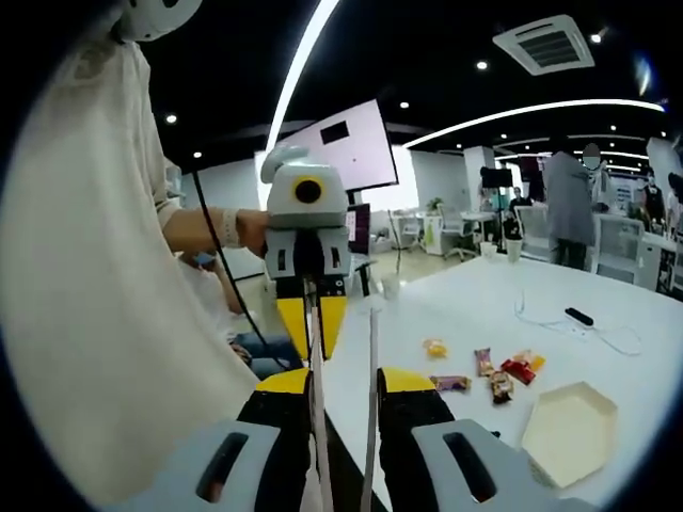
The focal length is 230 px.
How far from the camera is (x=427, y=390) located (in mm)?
76

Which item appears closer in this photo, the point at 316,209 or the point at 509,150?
the point at 316,209

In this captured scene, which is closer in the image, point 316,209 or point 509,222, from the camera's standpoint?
point 316,209

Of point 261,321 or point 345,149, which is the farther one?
point 261,321

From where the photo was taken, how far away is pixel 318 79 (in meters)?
2.26

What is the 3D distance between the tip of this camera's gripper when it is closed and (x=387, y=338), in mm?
468

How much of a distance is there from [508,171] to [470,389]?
3.92 m

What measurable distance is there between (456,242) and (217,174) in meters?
4.87

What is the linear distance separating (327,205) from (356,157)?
2.374ft

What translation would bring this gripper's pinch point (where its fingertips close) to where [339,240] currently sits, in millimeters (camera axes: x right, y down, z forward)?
(-17, -78, 86)

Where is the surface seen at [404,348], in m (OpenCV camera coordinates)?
(0.144, 0.202, 0.508)

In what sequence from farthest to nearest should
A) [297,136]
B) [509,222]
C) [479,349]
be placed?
1. [509,222]
2. [297,136]
3. [479,349]

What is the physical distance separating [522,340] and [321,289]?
1.732ft

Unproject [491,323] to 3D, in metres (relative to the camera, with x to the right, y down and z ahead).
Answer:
(0.399, 0.162, 0.512)

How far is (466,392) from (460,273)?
689mm

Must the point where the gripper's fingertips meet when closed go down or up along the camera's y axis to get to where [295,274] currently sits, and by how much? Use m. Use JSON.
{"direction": "up", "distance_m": 0.047}

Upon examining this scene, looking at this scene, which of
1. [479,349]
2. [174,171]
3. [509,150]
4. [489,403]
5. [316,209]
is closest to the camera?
[316,209]

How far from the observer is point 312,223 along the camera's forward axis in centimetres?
21.3

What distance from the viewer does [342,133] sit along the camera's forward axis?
31.62 inches

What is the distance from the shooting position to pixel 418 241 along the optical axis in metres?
4.47

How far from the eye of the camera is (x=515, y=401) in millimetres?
258

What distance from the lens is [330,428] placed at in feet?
1.05

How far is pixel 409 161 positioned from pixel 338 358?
5755 millimetres

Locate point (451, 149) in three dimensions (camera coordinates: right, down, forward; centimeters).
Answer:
(293.9, -317.7, 517.2)

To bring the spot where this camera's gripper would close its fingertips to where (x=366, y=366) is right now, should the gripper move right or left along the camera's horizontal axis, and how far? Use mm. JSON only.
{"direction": "right", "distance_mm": 36}

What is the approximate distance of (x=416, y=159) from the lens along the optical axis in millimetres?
5229

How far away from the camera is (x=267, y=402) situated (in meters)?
0.07
